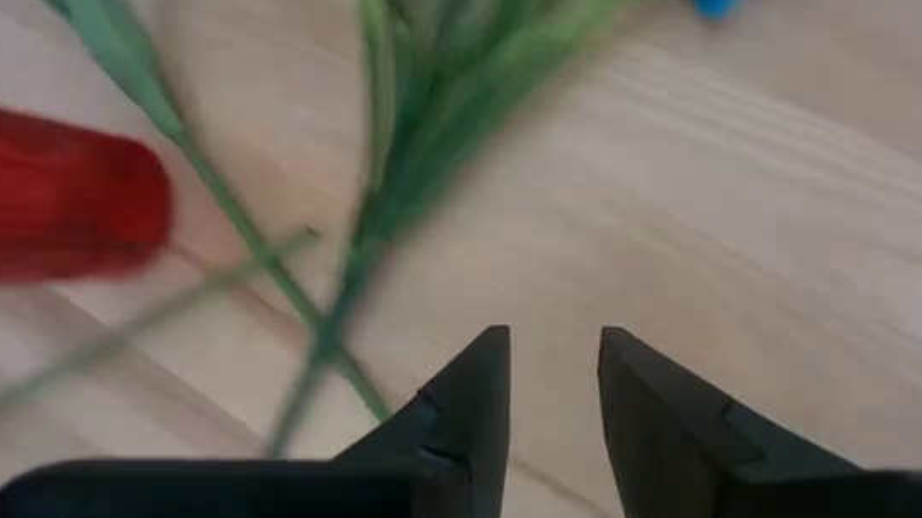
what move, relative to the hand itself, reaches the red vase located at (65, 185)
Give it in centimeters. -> left by 15.4 cm / up by 1.3 cm / forward by 7.7 cm
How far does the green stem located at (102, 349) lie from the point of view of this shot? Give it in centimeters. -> 22.2 cm
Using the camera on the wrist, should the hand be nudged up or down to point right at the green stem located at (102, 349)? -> down
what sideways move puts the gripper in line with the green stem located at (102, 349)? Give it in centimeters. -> left by 17.6 cm
